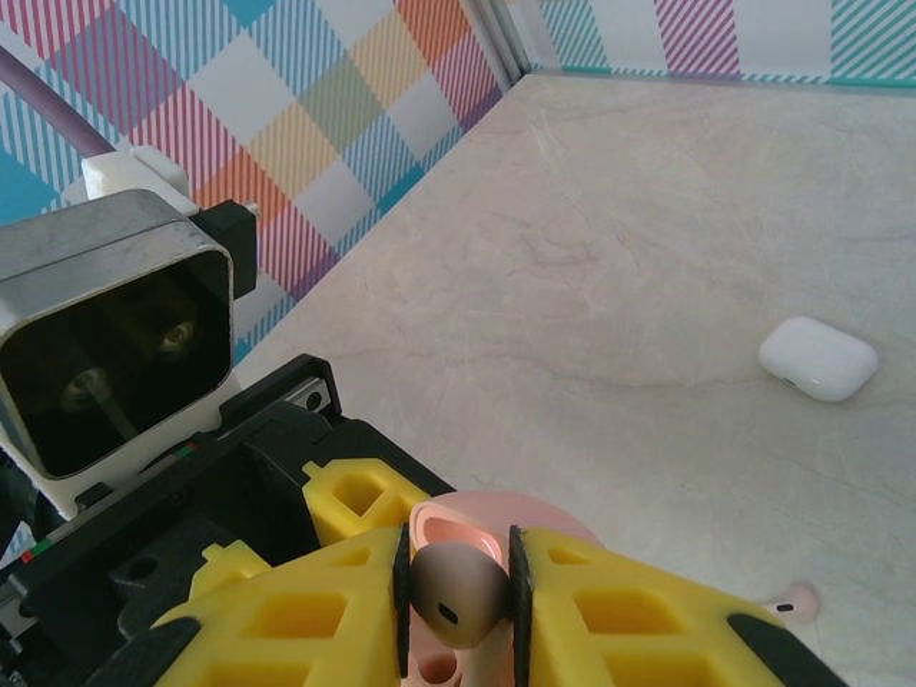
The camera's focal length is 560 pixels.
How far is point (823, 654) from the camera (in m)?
0.278
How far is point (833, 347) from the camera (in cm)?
34.3
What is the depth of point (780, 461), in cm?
33.8
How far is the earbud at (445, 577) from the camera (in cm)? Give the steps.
Actual size ≈ 1.7 cm
Edge pixels: (418, 550), (495, 627)
Size in pixels = sqrt((495 - 418)^2 + (627 - 550)^2) = 109 px
Distance = focal length * actual size / size in pixels = 560 * 1.7 / 109 = 8.7 cm
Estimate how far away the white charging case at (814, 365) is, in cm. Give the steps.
Actual size ≈ 4.5 cm
Edge pixels: (802, 390), (833, 328)
Size in pixels = sqrt((833 - 802)^2 + (390 - 328)^2) = 69 px
Distance = focal length * actual size / size in pixels = 560 * 4.5 / 69 = 36.5 cm
